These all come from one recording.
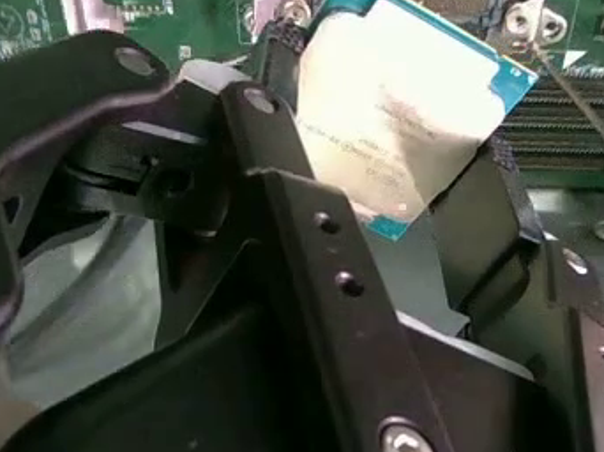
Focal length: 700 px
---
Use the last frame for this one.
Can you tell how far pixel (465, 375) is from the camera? 9.0cm
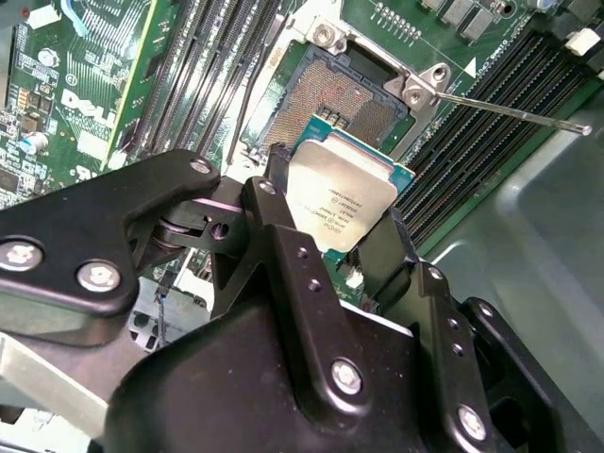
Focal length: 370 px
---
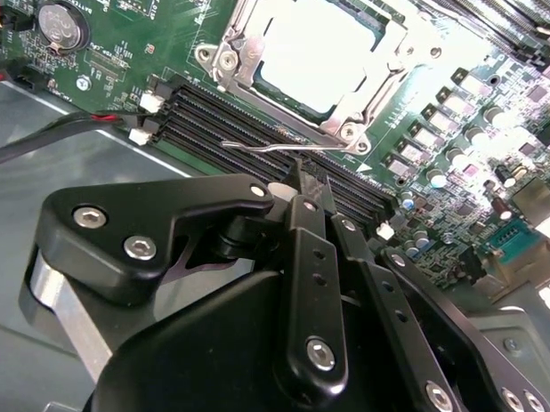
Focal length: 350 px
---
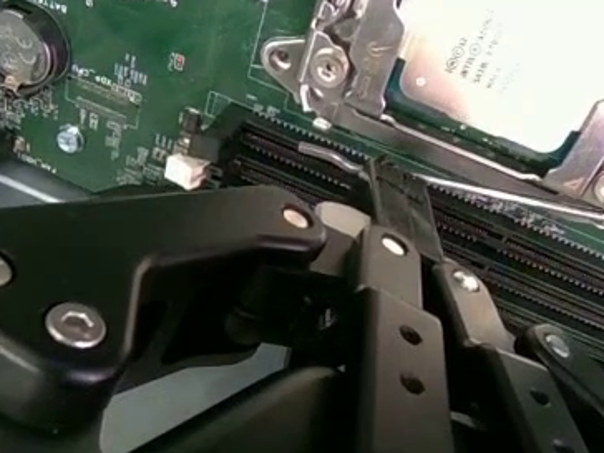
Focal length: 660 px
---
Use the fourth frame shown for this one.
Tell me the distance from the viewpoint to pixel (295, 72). 15.7cm
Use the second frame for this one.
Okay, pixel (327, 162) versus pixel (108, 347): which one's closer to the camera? pixel (108, 347)
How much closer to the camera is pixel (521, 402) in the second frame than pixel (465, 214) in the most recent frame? 6.8cm
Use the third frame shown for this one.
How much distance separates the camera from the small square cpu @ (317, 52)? 15.9cm
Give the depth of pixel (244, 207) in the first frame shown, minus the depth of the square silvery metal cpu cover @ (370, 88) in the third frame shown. -7.2cm
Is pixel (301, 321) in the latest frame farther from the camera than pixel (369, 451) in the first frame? yes
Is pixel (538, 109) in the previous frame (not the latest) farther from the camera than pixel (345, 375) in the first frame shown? yes
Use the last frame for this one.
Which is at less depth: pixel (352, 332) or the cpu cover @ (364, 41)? pixel (352, 332)
